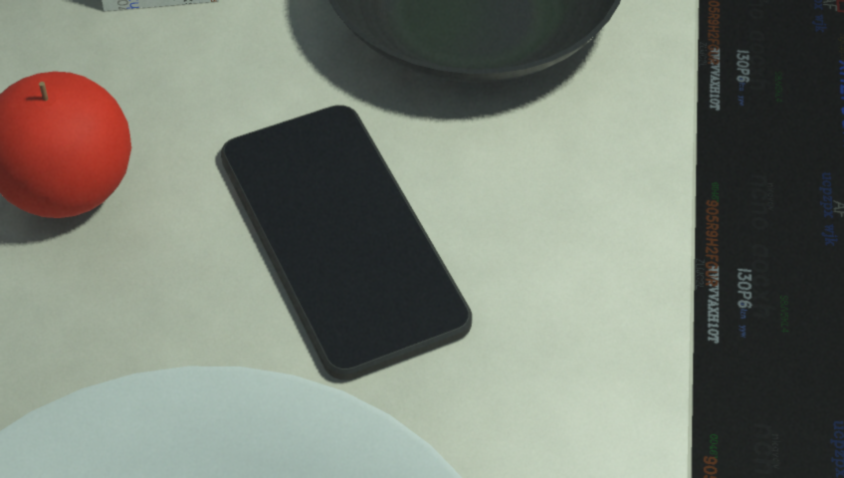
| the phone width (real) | 73 mm |
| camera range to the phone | 757 mm |
